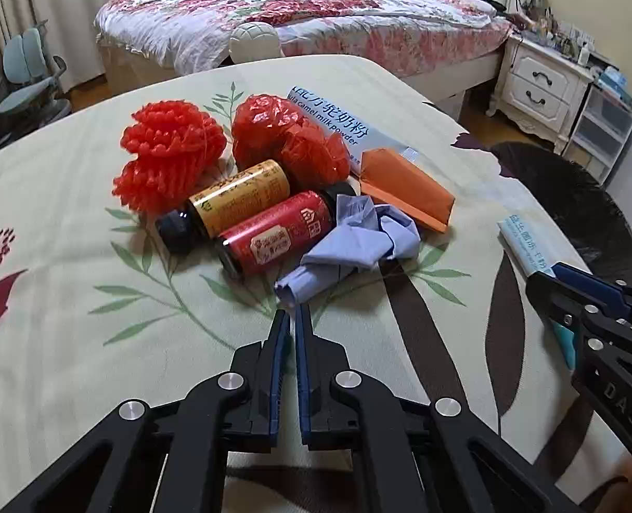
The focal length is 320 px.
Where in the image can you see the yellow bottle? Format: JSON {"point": [234, 202]}
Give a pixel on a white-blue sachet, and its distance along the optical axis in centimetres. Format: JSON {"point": [328, 119], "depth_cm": 19}
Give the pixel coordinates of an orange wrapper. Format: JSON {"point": [406, 192]}
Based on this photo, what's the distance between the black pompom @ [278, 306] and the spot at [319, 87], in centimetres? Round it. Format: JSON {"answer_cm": null}
